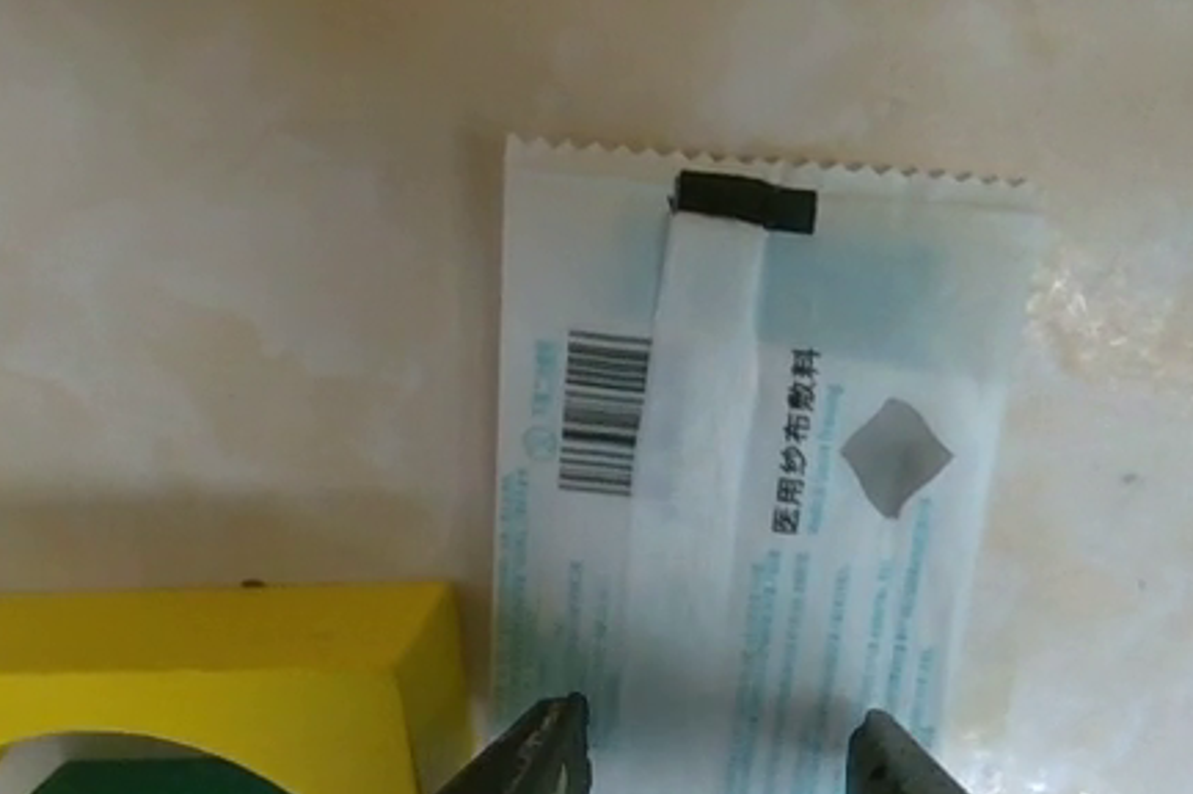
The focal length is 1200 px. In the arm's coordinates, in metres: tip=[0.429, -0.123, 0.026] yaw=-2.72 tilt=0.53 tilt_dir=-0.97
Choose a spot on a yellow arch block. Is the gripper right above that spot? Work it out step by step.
Yellow arch block: pixel (117, 685)
Going straight down, the gripper lands at: (715, 693)
Offset right in the image ≈ -0.064 m
Offset up in the image ≈ 0.011 m
Image right, in the arm's axes = (cos(yaw), sin(yaw)) = (cos(-2.72), sin(-2.72)) = (-0.912, -0.409)
Image up, in the arm's axes = (-sin(yaw), cos(yaw)) = (0.409, -0.912)
Move = offset right × image right + offset up × image up = -0.064 × (-0.912, -0.409) + 0.011 × (0.409, -0.912) = (0.063, 0.016) m
Target = tip + move = (0.429, -0.123) + (0.063, 0.016) = (0.492, -0.107) m
Length of the move = √(0.063² + 0.016²) = 0.065 m
Lined up (within 0.02 m)? 0.065 ≥ 0.02, so no
